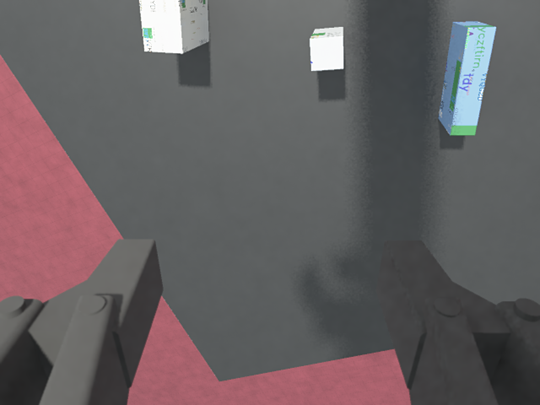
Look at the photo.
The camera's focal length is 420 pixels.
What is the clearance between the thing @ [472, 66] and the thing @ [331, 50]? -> 11.6cm
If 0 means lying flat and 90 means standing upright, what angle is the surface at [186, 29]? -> 90 deg
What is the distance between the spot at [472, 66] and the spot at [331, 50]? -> 14.3cm
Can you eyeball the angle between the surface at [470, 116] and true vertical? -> 90 deg
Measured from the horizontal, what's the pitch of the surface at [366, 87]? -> 0 deg
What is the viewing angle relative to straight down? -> 29 deg
